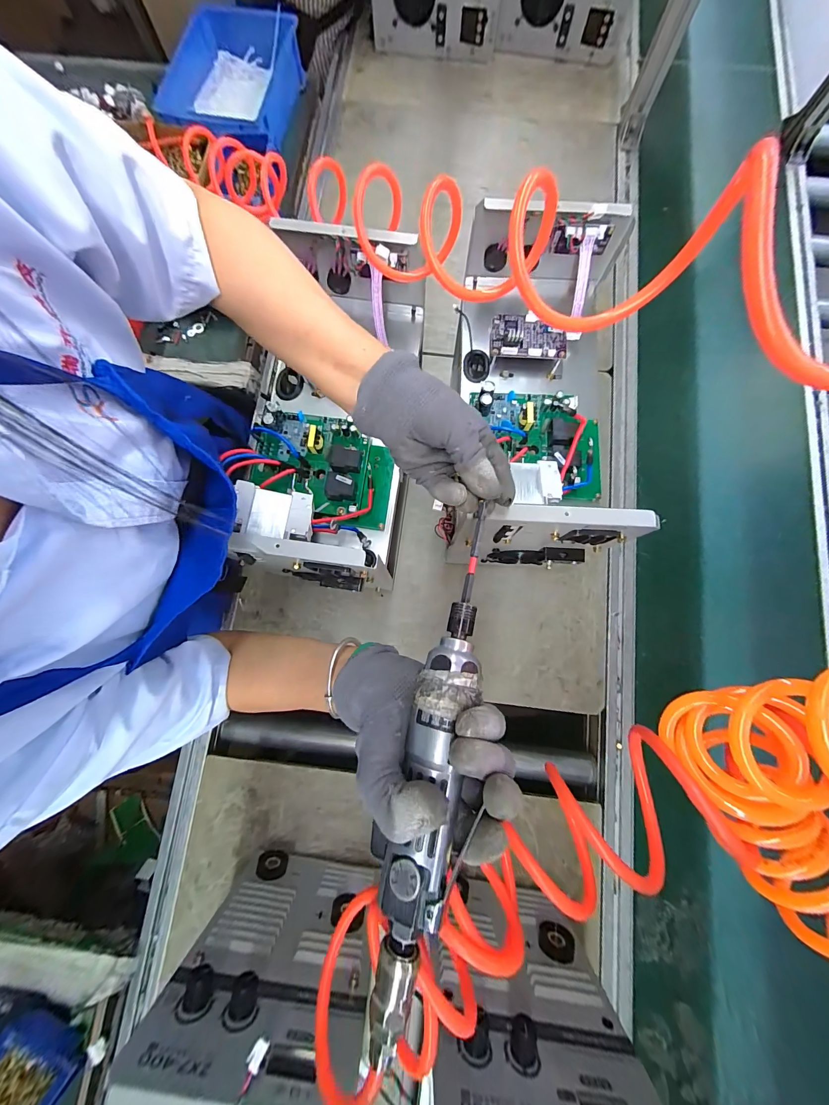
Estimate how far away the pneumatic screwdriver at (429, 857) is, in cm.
22.8
